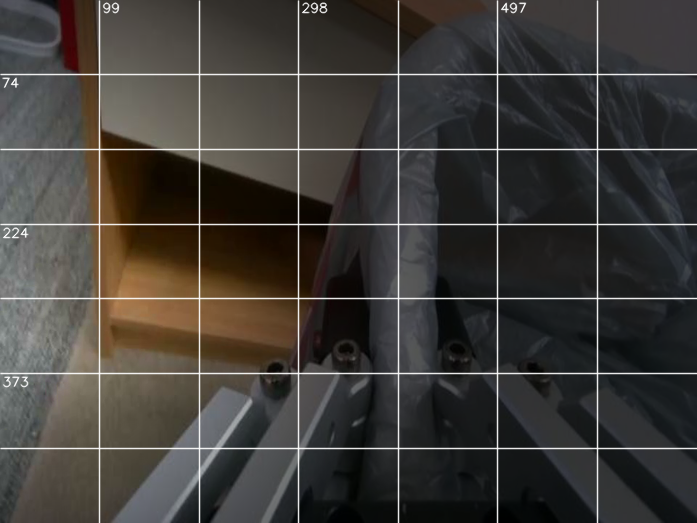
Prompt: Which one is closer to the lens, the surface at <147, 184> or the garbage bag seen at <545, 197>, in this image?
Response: The garbage bag seen at <545, 197>

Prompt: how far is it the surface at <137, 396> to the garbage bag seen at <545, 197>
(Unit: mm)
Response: Approximately 500 millimeters

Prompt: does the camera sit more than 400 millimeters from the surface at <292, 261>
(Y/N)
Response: Y

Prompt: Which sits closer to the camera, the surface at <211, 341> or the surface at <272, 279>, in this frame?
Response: The surface at <211, 341>

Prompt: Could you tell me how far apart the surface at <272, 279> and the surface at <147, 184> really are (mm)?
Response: Approximately 214 millimeters

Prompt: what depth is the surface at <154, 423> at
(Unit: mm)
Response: Approximately 454 millimeters

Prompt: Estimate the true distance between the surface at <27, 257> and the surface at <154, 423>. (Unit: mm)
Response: Approximately 264 millimeters

